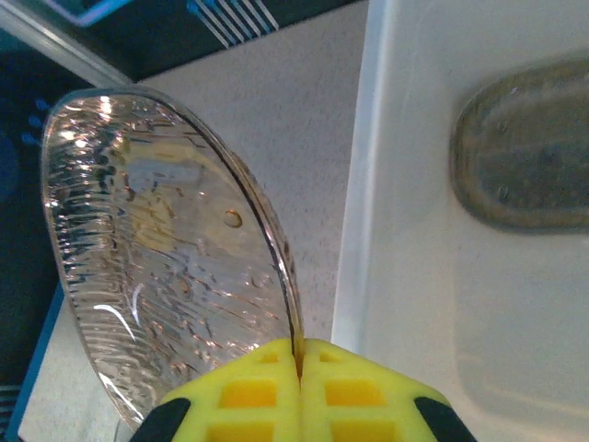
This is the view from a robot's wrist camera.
Input: At what distance from the camera does the plate located at [166, 268] appear?
Output: Roughly 15.0 centimetres
Input: Less than 10 centimetres between the lens and the spot at [297, 395]? (yes/no)
Output: Yes
Input: From where the camera is, is the spot at [552, 292] the more distant one compared to the spot at [337, 217]? (yes/no)
Output: No
Input: depth of the spot at [490, 263]
Output: Roughly 29.9 centimetres
Input: If I'm looking through this camera, how far away is the spot at [574, 358]?
Output: Roughly 25.2 centimetres
Input: Can you estimate how far the plate located at [166, 268] is from the spot at [552, 292]?
Output: Roughly 27.8 centimetres
